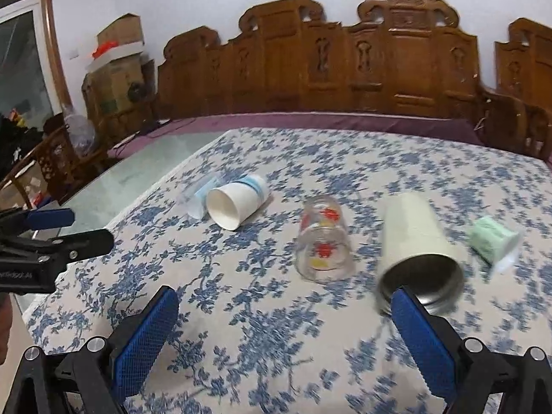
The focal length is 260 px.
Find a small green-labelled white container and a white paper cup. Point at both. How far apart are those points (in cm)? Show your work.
Small green-labelled white container: pixel (496, 243), depth ≈ 23.8 cm
White paper cup: pixel (230, 204), depth ≈ 38.5 cm
Offset across the image ≈ 33.6 cm
Depth offset = 38.5 - 23.8 = 14.7 cm
Distance = sqrt(offset across the image^2 + depth offset^2) = sqrt(33.6^2 + 14.7^2) = 36.7 cm
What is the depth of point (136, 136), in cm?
148.1
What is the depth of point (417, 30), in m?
0.921
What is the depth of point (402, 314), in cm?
10.3
